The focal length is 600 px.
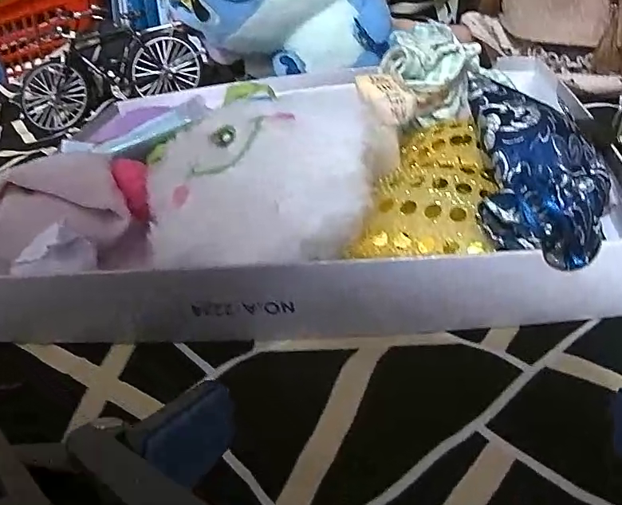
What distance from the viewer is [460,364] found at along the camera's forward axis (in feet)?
0.614

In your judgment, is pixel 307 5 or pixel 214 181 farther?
pixel 307 5

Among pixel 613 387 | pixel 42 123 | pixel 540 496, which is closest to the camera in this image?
pixel 540 496

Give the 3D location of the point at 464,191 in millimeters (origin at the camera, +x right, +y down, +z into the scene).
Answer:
(57, -23, 216)

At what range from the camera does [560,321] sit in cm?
19.5

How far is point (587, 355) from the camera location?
0.590ft

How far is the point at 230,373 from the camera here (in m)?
0.204

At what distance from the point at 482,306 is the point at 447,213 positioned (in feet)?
0.118

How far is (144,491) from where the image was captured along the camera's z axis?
7.9 cm

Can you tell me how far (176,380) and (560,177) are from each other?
0.153 m

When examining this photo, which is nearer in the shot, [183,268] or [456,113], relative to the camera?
[183,268]

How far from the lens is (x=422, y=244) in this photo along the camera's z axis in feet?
0.666

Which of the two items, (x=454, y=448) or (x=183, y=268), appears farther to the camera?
(x=183, y=268)

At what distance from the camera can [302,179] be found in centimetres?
20.5

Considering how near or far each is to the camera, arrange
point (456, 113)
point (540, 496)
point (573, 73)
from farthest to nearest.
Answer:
point (573, 73), point (456, 113), point (540, 496)

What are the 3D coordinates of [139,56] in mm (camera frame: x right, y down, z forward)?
(-160, -173, 502)

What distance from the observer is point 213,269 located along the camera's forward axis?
0.200 meters

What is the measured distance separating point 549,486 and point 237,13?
1.191ft

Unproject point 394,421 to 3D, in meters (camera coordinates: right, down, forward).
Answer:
(0.024, 0.051, 0.174)

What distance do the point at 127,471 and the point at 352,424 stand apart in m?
0.103

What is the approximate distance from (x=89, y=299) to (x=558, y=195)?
6.85 inches

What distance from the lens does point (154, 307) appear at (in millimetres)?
214

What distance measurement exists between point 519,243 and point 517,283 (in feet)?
0.045
